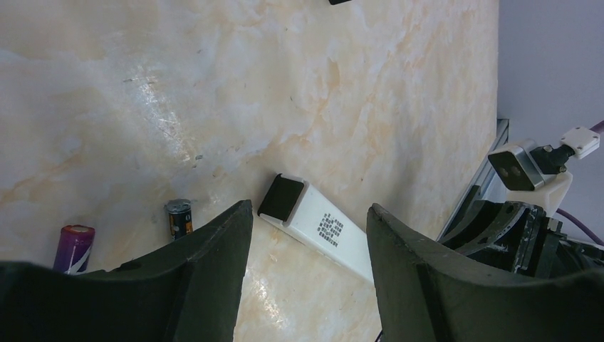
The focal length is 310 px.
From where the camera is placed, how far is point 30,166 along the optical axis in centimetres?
10.5

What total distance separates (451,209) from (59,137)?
0.461 meters

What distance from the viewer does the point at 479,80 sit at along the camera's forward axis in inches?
18.11

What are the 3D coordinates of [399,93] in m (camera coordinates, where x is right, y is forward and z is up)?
(0.086, 0.285, 0.072)

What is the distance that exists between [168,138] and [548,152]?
293 millimetres

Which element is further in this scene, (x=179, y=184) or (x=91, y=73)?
(x=179, y=184)

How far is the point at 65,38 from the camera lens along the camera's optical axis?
4.19 inches

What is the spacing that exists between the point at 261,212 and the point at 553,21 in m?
0.588

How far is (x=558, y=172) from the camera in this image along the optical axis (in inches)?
10.12

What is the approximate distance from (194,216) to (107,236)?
0.038 m

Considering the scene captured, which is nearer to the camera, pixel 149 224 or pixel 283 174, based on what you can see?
pixel 149 224

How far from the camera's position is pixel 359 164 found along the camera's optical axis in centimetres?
25.4

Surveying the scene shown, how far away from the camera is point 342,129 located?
9.04 inches

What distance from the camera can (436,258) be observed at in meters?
0.081

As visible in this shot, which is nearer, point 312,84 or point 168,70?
point 168,70

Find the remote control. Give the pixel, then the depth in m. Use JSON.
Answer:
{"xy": [317, 222], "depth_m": 0.184}

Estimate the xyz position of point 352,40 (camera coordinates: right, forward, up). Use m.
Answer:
(0.033, 0.224, 0.095)

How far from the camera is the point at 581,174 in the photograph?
0.587 m

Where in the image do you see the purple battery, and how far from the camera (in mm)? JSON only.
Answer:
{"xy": [73, 244], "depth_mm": 110}
